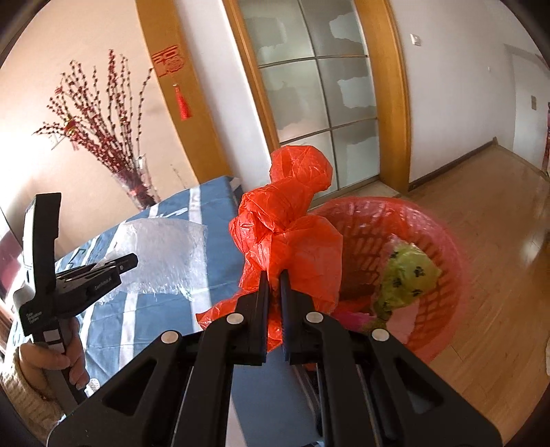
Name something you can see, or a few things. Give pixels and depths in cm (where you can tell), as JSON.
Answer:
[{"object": "wooden floor", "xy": [498, 220]}, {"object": "orange-red plastic bag", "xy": [288, 237], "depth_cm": 11.9}, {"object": "round red plastic basket", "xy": [443, 248], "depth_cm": 23.8}]

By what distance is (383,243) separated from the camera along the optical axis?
36.3cm

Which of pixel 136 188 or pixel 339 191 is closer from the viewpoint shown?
pixel 136 188

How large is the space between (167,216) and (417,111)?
1633 mm

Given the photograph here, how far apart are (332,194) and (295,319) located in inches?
64.20

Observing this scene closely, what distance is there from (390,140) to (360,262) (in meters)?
1.346

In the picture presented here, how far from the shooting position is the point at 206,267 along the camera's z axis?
29.9cm

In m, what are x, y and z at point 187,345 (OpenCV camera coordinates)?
(-0.033, 0.046, 0.066)

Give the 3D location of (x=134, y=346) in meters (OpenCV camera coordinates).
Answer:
(-0.189, 0.165, 0.204)

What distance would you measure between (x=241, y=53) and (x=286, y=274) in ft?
3.122

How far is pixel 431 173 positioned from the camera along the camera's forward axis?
1.482 m

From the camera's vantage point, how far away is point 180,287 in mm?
275

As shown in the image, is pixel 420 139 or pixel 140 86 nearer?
pixel 140 86

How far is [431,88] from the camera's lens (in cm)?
102.3

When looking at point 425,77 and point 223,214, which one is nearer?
point 223,214

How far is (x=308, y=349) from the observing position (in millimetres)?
62

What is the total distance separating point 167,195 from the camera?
3.032 ft

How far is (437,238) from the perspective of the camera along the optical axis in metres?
0.252
